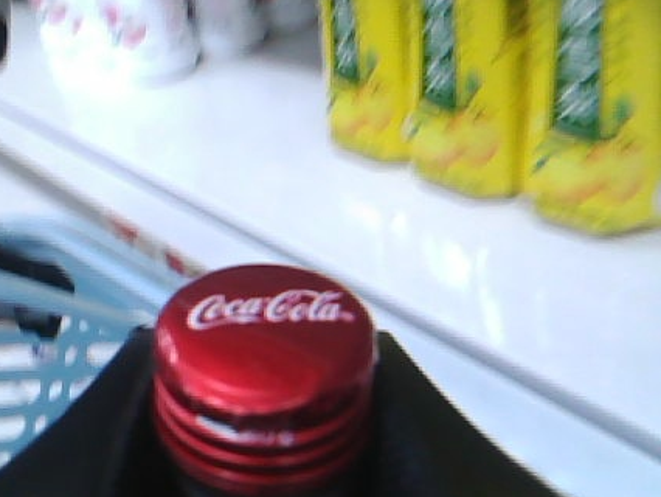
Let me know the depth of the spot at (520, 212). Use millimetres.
370 millimeters

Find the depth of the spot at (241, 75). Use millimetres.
568 millimeters

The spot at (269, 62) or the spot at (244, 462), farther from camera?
the spot at (269, 62)

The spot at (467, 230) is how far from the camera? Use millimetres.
363 millimeters

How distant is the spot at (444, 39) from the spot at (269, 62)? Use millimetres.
262 millimeters

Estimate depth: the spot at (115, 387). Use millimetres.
95 millimeters

